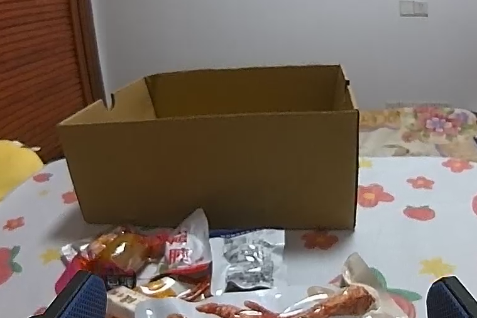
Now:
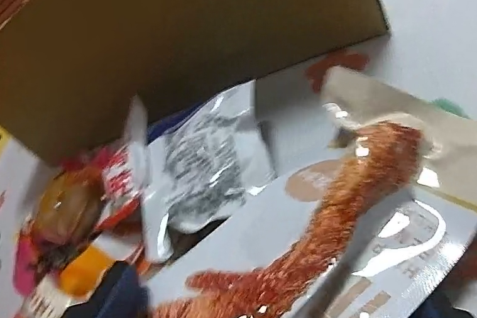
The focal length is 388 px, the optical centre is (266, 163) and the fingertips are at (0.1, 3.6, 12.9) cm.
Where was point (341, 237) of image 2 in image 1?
out of view
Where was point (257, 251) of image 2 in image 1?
[280, 307]
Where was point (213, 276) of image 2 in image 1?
[258, 306]
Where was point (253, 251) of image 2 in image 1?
[278, 306]
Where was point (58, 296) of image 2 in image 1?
[139, 295]
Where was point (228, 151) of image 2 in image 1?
[268, 259]
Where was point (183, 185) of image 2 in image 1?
[241, 266]
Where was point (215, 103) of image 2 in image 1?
[261, 233]
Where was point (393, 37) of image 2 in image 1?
[354, 232]
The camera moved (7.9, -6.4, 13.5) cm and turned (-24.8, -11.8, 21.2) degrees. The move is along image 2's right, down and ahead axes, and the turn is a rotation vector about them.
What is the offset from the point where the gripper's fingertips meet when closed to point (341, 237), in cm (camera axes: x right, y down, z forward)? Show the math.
Same point in image 1: out of view, so can't triangulate
Depth ≈ 9.9 cm
Right of the camera = (x - centre x) · depth / focal length = (341 - 266) · 9.9 / 388 = 1.9 cm
Down from the camera = (y - centre y) · depth / focal length = (237 - 163) · 9.9 / 388 = 1.9 cm
Offset = (right, down, depth) - fingertips = (1.9, 1.9, 9.9) - (0.1, 3.6, 12.9) = (1.8, -1.7, -3.0) cm
Would closing now pinch that exact spot? no
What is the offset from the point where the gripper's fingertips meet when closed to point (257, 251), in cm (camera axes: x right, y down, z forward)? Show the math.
Same point in image 1: (280, 307)
Lens distortion: too large to triangulate
Depth ≈ 11.0 cm
Right of the camera = (x - centre x) · depth / focal length = (257 - 266) · 11.0 / 388 = -0.3 cm
Down from the camera = (y - centre y) · depth / focal length = (251 - 163) · 11.0 / 388 = 2.5 cm
Offset = (right, down, depth) - fingertips = (-0.3, 2.5, 11.0) - (0.1, 3.6, 12.9) = (-0.4, -1.1, -1.9) cm
Would closing now pinch that exact spot? maybe
